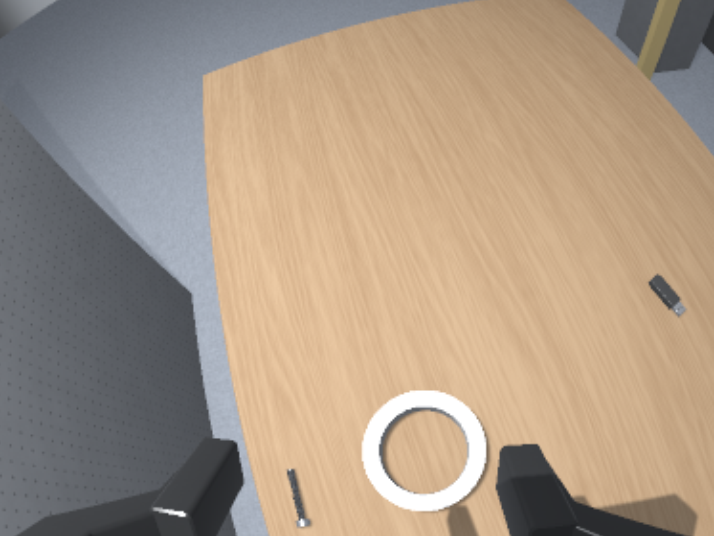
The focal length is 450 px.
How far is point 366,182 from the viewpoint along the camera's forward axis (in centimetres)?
51.4

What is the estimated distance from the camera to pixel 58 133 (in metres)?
1.873

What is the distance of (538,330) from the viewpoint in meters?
0.400

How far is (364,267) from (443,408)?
17.1 cm

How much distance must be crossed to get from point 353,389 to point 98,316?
0.605m

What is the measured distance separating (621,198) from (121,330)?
2.942 feet

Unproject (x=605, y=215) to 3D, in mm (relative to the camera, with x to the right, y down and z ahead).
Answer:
(277, -62, 444)

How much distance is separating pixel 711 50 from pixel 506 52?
1808 millimetres

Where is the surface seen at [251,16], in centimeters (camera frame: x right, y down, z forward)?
(-55.9, -127.6, 199.0)

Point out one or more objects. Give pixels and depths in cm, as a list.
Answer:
- USB stick (667, 293): 38.0 cm
- bolt (297, 500): 35.8 cm

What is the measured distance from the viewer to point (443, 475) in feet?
1.164

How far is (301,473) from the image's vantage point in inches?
14.81

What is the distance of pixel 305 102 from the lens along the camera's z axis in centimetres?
60.2

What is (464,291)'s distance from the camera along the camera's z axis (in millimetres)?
432

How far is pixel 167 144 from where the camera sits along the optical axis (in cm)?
161.2
